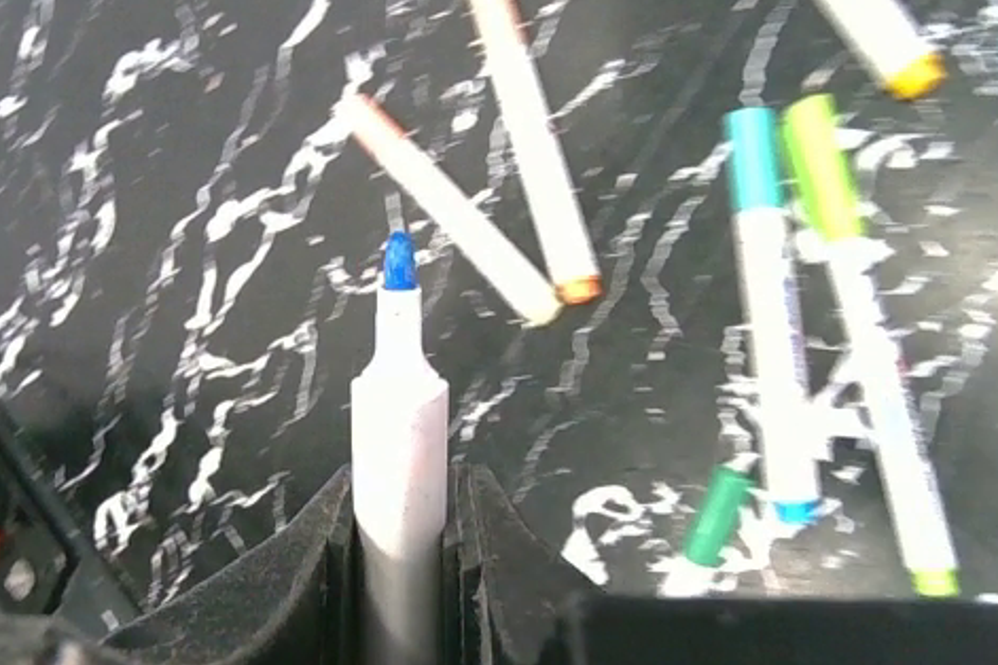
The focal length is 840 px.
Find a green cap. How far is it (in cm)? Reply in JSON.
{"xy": [823, 174], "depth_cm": 23.3}
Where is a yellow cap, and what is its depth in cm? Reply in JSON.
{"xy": [927, 70], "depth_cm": 21.9}
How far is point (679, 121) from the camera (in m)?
0.26
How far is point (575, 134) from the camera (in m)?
0.28
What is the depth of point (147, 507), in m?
0.41
